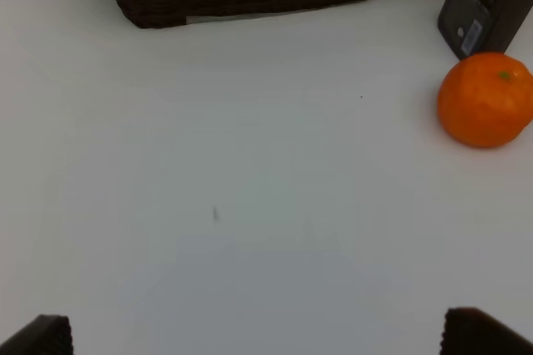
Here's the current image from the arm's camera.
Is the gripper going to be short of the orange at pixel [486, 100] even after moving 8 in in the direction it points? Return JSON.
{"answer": true}
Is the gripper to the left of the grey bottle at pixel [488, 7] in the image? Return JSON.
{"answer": true}
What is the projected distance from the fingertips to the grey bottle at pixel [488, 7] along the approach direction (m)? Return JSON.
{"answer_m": 0.370}
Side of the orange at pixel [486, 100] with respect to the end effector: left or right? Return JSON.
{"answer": "right"}
